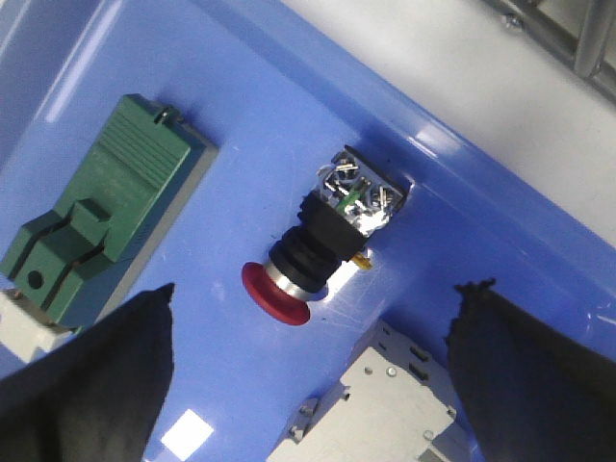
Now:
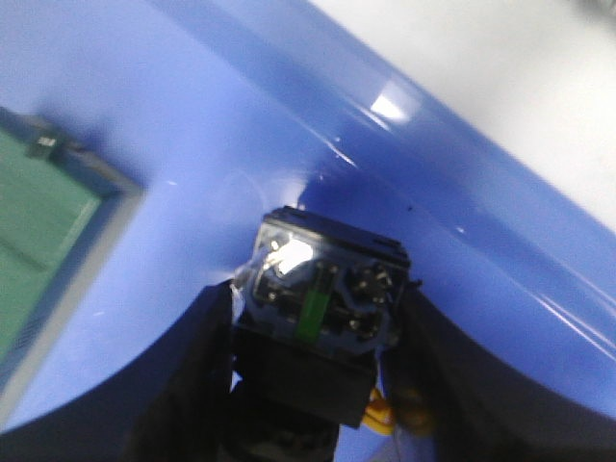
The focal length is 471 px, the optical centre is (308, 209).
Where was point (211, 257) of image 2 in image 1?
[257, 196]
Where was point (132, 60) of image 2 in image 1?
[216, 67]
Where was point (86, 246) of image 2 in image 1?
[181, 180]
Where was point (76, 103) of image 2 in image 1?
[180, 94]
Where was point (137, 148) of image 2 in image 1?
[215, 124]
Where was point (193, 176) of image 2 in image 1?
[249, 142]
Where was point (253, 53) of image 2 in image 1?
[287, 63]
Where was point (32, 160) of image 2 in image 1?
[156, 124]
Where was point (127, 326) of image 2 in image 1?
[202, 240]
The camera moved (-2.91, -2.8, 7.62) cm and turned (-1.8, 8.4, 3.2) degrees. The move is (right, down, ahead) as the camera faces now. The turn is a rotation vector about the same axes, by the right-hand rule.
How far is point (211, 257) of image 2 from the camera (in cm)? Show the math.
Same point in image 1: (257, 196)
Lens distortion: small
With the camera's turn undone = (257, 196) rotated by (1.8, -8.4, -3.2) degrees = (184, 186)
Parallax in y = 186 − 257 = -71 px
Pixels from centre = 186 − 209 = -23 px
Depth = (focal length × move down − pixels from centre × move ahead) / parallax = (471 × (-2.8) − (-23) × 7.62) / (-71) = (-1318.8 − (-175.26)) / (-71) = -1143.54 / (-71) = 16.1 cm
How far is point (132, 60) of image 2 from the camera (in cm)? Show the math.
Same point in image 1: (216, 67)
Lens distortion: small
With the camera's turn undone = (216, 67) rotated by (1.8, -8.4, -3.2) degrees = (132, 52)
Parallax in y = 52 − 60 = -8 px, too small to triangulate
Depth by eye ≈ 15.2 cm
